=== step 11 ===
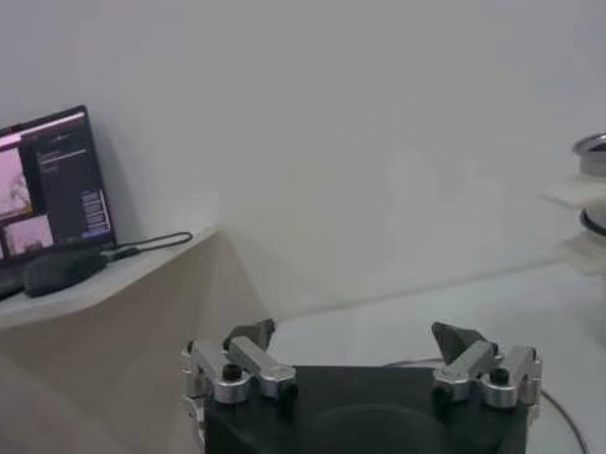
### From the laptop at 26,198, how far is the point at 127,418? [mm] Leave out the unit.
472

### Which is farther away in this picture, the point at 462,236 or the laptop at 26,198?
laptop at 26,198

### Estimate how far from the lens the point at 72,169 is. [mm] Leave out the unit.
749

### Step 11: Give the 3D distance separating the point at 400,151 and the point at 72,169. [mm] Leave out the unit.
571

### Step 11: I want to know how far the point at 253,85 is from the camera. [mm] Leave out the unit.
685

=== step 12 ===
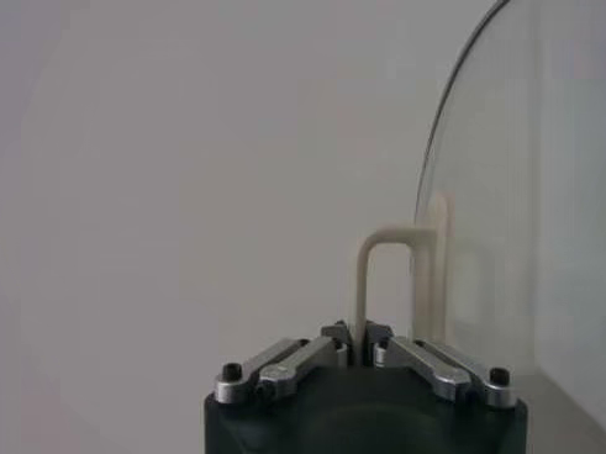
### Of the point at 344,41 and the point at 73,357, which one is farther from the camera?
point at 73,357

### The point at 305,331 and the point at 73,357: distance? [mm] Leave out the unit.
341

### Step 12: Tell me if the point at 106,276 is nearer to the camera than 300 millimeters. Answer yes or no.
no

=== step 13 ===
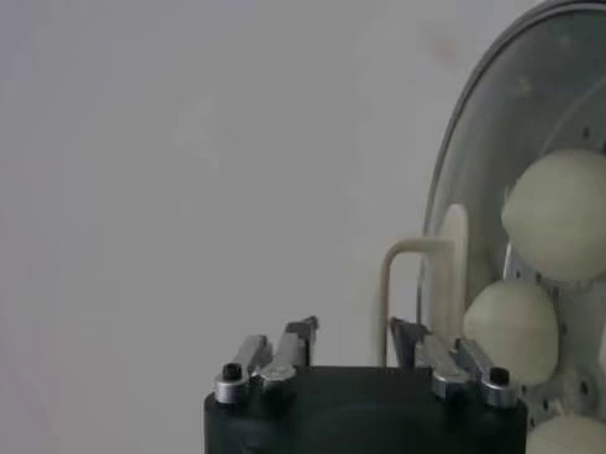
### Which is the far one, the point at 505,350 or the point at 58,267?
point at 58,267

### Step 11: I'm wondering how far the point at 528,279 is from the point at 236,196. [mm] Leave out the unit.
497

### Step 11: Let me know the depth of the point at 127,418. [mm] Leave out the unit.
852

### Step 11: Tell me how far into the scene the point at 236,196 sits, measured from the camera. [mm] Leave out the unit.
724

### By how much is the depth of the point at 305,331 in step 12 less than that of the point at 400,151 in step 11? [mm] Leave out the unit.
93

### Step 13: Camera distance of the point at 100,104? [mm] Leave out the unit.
557

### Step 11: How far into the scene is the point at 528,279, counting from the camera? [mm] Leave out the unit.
595

